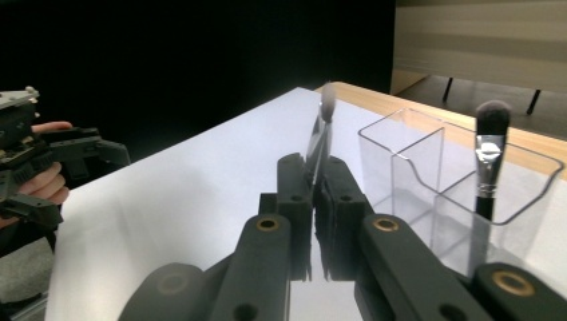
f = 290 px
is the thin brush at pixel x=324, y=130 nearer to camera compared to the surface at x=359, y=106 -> yes
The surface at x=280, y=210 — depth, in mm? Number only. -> 78
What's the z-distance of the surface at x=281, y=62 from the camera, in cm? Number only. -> 104.0
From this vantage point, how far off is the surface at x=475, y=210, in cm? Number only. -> 21.8
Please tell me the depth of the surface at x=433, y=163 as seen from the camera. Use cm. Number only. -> 26.3
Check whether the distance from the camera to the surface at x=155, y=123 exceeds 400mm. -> yes
